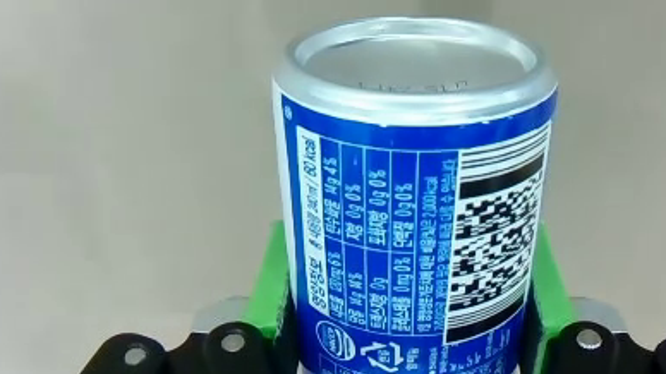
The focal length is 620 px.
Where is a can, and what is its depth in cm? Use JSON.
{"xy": [416, 120], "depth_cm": 9.1}
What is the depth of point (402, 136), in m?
0.092
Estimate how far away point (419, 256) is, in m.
0.099
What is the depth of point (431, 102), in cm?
9.2
